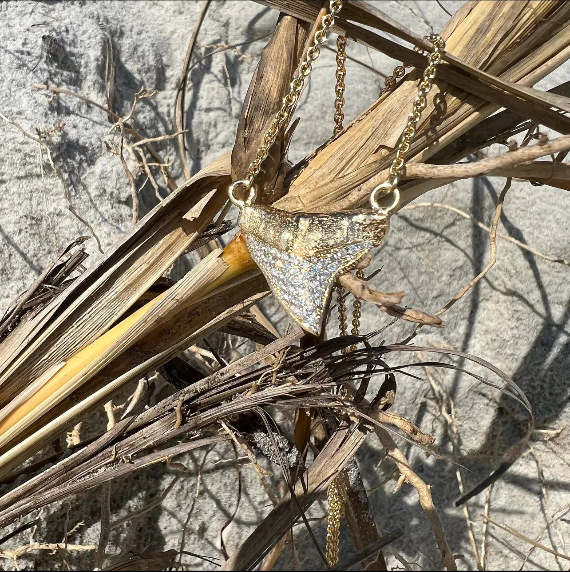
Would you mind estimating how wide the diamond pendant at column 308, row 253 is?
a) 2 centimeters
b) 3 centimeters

a

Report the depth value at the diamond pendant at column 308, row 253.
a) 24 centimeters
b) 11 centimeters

b

